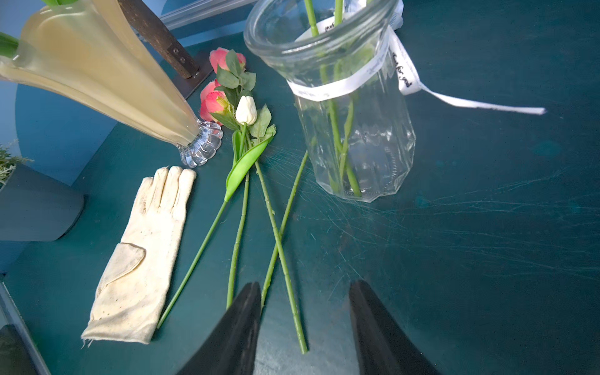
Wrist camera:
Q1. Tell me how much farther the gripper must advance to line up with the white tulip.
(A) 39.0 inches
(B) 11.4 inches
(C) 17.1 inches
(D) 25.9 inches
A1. (B) 11.4 inches

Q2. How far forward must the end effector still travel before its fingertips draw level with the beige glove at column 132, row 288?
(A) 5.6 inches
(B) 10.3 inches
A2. (A) 5.6 inches

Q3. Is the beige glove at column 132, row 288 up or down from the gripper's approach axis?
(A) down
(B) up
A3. (A) down

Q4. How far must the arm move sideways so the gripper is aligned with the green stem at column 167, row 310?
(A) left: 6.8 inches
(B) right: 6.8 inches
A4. (A) left: 6.8 inches

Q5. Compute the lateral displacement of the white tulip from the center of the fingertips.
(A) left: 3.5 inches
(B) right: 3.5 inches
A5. (A) left: 3.5 inches

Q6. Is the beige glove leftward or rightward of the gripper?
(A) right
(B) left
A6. (B) left

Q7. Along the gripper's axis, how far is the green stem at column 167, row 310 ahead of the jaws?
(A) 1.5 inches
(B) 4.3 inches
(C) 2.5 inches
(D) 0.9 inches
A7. (B) 4.3 inches

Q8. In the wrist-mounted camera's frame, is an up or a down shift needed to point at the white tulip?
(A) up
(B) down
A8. (A) up

